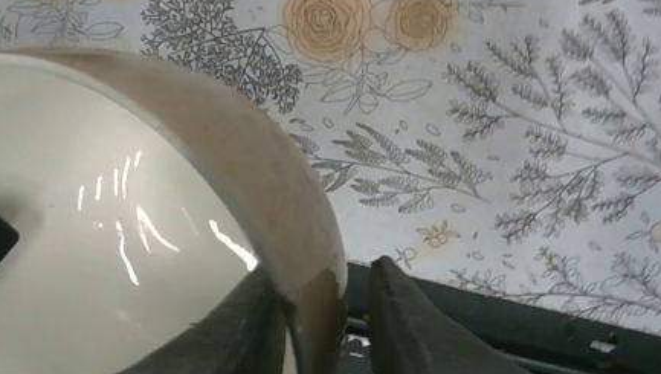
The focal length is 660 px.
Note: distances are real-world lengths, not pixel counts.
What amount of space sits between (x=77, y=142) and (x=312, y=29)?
14.8 cm

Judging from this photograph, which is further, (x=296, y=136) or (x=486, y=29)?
(x=296, y=136)

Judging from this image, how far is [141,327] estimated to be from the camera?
18.6 centimetres

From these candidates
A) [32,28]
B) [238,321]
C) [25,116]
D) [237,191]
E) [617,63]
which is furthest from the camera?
[32,28]

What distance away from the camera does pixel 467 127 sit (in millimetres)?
291

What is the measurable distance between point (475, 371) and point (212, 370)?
0.03m

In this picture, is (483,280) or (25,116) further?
(483,280)

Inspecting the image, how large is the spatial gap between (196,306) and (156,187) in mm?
35

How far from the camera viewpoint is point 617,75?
275mm

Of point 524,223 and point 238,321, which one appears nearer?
point 238,321

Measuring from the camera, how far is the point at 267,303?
0.12m

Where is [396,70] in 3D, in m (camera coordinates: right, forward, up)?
(0.029, 0.294, 0.051)

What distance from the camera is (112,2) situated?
0.32 meters

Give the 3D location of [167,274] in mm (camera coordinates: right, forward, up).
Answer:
(-46, 187, -25)

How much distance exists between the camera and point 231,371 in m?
0.09

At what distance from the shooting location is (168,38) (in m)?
0.31

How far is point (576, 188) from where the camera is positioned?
0.28 m

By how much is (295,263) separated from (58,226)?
0.09m

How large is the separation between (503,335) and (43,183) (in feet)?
0.71

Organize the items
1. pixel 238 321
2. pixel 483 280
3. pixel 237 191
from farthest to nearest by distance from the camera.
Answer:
pixel 483 280 > pixel 237 191 > pixel 238 321

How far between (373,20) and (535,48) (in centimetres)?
7.1

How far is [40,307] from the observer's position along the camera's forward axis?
0.18 metres

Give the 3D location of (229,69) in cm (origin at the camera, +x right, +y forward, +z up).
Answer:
(-4.7, 31.0, 5.5)
